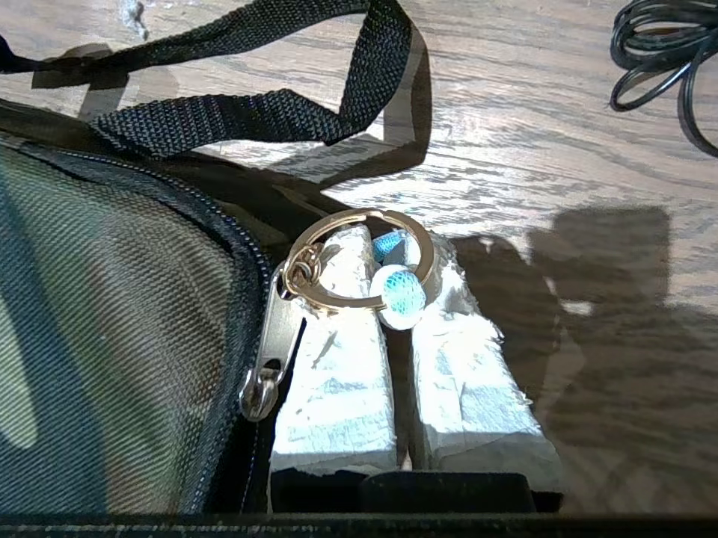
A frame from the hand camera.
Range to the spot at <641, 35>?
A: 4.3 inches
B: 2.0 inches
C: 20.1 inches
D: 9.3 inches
D

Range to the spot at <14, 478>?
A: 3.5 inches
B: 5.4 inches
B

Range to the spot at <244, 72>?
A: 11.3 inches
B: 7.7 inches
A

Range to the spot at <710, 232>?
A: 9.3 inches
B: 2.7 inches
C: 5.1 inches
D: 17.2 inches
A

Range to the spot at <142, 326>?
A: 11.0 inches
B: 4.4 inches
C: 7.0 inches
B

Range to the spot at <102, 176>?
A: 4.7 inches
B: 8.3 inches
A

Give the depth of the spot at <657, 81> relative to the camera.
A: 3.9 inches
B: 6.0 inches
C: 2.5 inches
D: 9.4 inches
D

